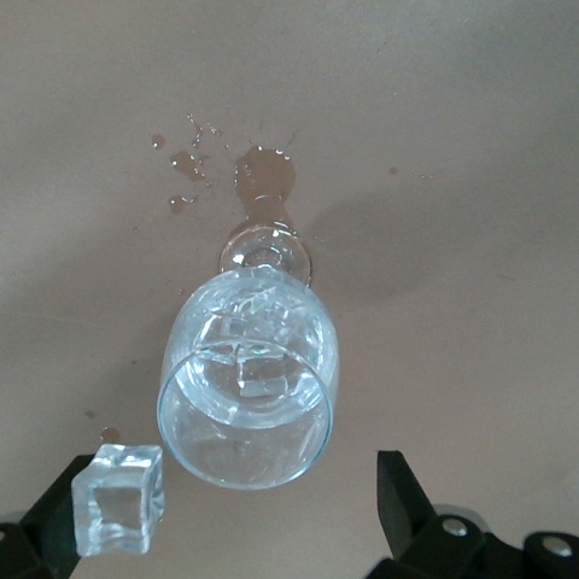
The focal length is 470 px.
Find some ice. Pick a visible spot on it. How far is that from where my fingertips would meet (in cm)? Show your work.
Where the fingertips would meet: at (241, 461), depth: about 16.4 cm
Ice: at (117, 493), depth: about 13.6 cm
Forward = object depth - fingertip depth = 13.6 - 16.4 = -2.8 cm
Right of the fingertips: about -3.4 cm
Down from the fingertips: about 0.0 cm
Distance = sqrt(forward^2 + right^2 + down^2) = sqrt((-2.8)^2 + (-3.4)^2 + 0.0^2) = 4.4 cm
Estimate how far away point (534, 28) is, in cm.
29.5
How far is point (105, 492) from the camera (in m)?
0.14
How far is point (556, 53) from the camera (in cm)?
29.9
